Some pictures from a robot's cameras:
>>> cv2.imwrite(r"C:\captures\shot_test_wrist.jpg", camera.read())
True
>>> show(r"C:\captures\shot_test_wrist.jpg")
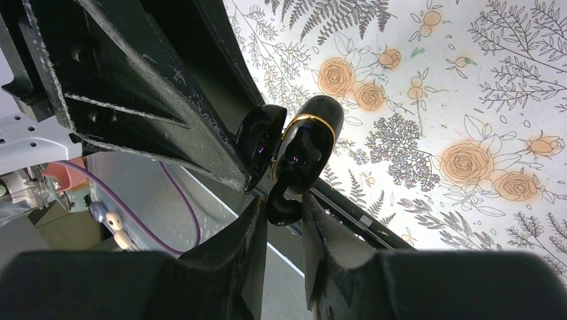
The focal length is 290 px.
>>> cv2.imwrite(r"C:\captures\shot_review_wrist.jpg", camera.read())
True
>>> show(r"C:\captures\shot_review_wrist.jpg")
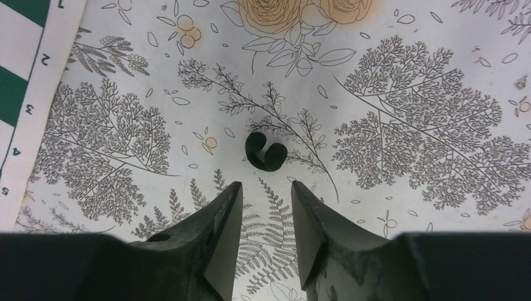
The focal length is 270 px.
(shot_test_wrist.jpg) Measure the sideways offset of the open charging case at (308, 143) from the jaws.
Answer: 1.1cm to the right
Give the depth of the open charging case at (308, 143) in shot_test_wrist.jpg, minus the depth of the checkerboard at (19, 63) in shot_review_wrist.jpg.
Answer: -4.7cm
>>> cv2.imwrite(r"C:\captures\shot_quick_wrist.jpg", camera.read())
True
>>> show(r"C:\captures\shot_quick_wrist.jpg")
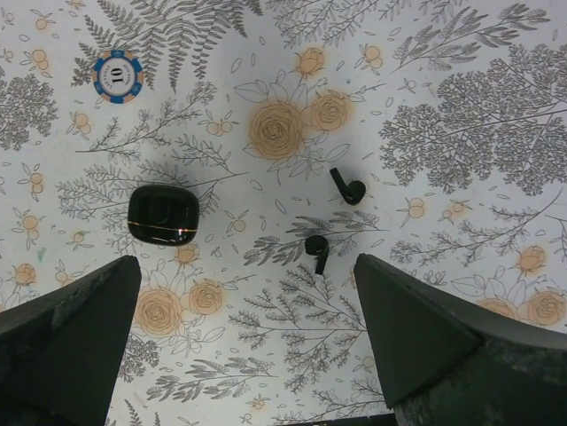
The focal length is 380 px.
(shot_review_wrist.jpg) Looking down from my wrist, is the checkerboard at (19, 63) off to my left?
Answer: yes
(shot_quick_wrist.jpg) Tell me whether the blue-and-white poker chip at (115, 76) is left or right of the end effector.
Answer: left
